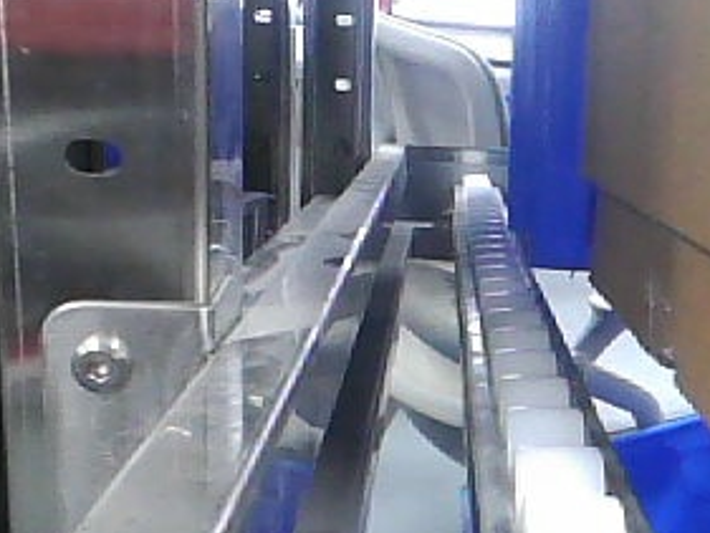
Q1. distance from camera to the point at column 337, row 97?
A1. ~34.9 inches

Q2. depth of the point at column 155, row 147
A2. ~10.9 inches

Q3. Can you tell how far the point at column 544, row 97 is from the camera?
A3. ~23.8 inches

